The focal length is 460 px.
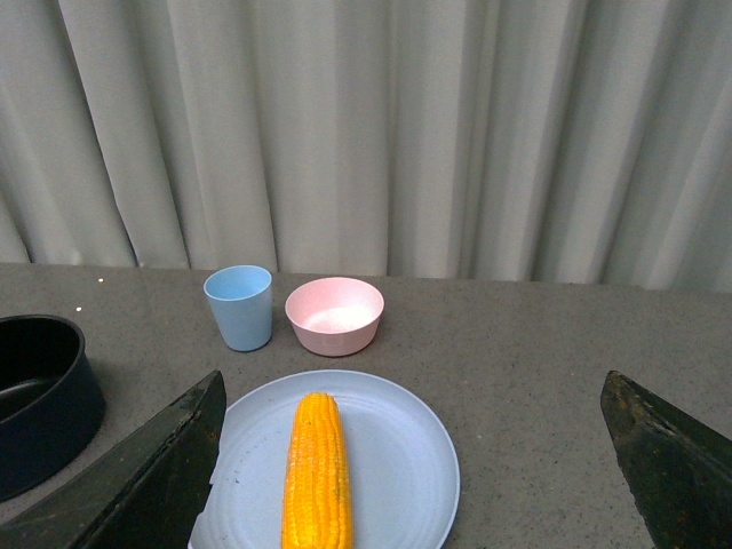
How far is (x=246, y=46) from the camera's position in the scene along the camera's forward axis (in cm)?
55.3

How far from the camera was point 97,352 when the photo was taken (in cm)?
55.2

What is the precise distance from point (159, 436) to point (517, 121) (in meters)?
0.618

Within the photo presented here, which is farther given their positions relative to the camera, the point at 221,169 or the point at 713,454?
the point at 221,169

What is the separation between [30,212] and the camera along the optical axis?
27.70 inches

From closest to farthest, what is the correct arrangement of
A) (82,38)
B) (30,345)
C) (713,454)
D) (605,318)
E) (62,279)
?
(713,454) → (30,345) → (82,38) → (605,318) → (62,279)

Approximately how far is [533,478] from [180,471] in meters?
0.390

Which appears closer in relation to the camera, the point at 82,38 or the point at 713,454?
the point at 713,454

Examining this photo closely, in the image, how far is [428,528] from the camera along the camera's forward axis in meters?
0.344

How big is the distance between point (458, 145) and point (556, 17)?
0.586ft

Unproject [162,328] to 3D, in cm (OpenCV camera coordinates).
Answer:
(-26.5, 6.4, 59.2)

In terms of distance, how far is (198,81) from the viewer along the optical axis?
0.552m

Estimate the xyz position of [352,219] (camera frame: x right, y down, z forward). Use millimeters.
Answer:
(-20, -88, 656)

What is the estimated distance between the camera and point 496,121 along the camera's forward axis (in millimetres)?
618

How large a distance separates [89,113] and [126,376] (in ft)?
1.194

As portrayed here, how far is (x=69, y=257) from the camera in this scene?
744 millimetres

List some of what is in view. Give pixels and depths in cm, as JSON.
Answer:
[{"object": "corn", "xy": [317, 480], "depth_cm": 33.9}]

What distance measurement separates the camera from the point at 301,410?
412 millimetres
